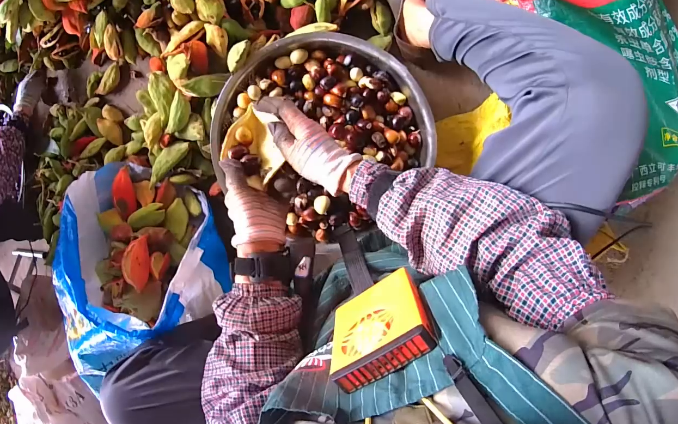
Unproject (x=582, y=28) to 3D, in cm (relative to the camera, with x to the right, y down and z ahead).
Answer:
(37.5, -29.3, 35.4)

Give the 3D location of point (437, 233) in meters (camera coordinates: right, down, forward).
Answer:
(0.094, 0.019, 0.309)

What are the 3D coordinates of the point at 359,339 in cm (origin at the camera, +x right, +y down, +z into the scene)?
(1.8, 10.6, 26.8)

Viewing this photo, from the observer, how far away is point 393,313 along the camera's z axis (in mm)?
263

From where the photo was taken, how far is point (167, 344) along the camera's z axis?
440 millimetres

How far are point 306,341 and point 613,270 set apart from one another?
0.69 metres

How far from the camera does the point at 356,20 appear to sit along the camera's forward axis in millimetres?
523

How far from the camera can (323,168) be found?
0.38 meters

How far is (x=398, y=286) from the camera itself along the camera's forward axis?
0.30 m

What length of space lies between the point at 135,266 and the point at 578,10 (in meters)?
0.88

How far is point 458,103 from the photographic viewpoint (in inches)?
21.98

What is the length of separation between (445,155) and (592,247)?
305 millimetres

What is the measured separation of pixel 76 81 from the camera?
573 millimetres

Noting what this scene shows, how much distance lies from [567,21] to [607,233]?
13.31 inches

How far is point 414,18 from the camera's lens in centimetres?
45.5

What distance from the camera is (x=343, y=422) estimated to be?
0.659 feet

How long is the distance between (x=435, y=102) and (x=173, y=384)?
600 millimetres

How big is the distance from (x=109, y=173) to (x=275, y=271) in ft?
1.44
